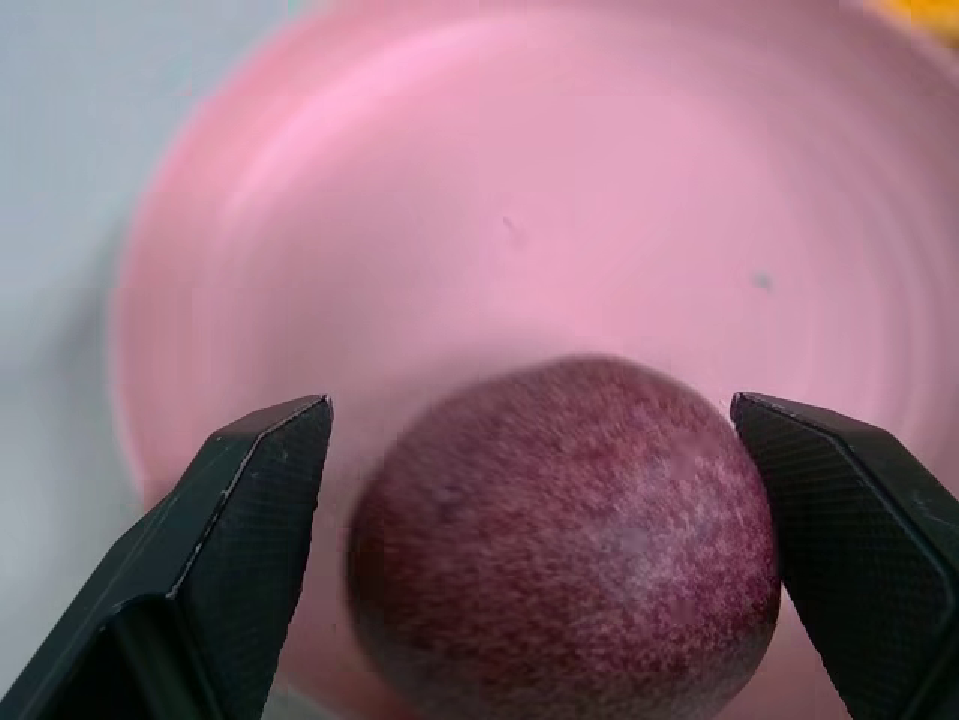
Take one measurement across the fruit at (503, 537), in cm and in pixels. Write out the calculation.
True size ≈ 5.5 cm
Endpoints: (348, 537), (773, 537)
Size in the image = 773 - 348 = 425 px
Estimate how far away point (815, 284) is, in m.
0.129
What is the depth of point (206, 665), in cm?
6.1
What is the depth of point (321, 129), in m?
0.154
